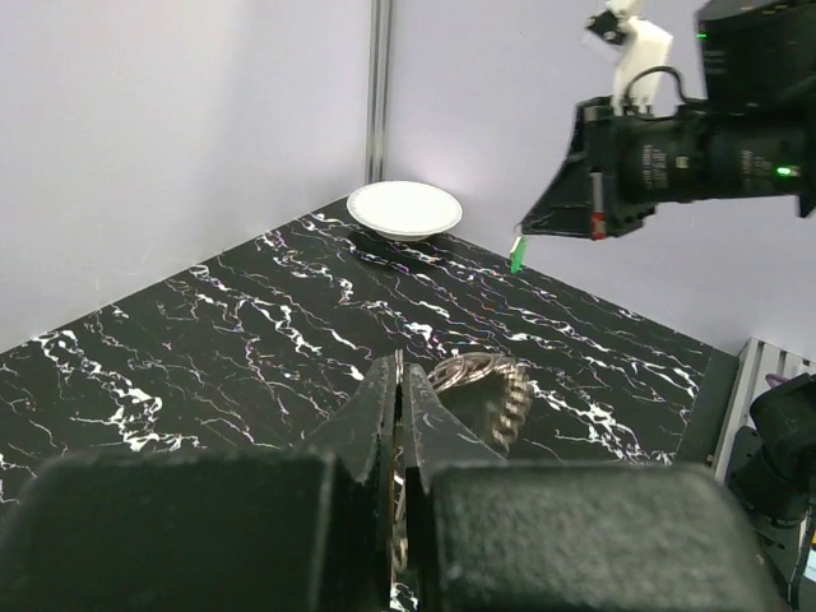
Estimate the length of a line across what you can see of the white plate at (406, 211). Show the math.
Real span ≈ 20.3 cm
Edge pixels: (349, 211), (462, 211)
Span in pixels = 462 − 349 = 113 px
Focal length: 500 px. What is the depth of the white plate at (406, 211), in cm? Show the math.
Depth = focal length × real span ÷ span in pixels = 500 × 20.3 ÷ 113 = 89.8 cm
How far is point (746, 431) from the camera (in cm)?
58.4
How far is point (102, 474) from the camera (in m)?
0.03
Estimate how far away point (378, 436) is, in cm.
8.7
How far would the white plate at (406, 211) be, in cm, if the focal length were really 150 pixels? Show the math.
Depth = focal length × real span ÷ span in pixels = 150 × 20.3 ÷ 113 = 26.9 cm
